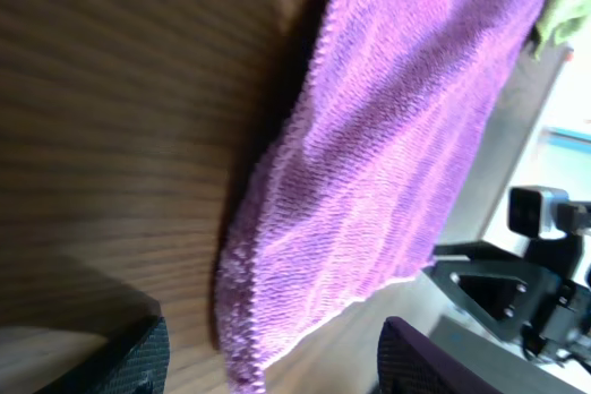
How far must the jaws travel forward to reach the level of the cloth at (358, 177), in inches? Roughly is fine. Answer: Roughly 2 in.
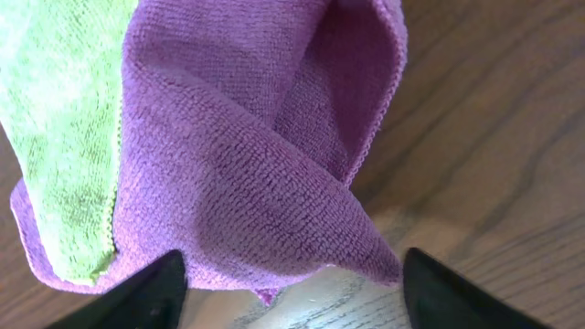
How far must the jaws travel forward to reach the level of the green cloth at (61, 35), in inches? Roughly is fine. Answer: Roughly 3 in.
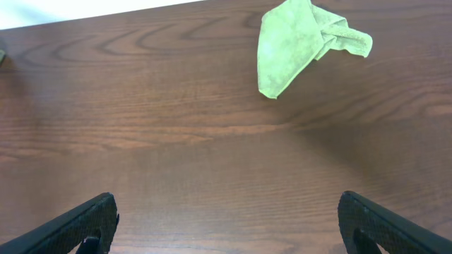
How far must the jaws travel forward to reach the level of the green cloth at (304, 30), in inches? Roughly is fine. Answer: Roughly 15 in.
